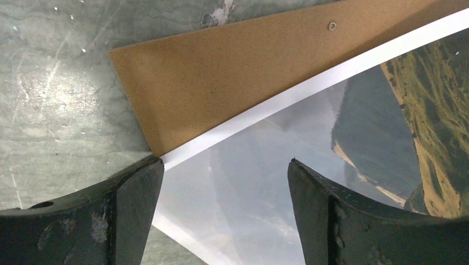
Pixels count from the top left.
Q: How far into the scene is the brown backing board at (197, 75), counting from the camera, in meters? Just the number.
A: 0.131
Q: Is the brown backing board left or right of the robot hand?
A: left
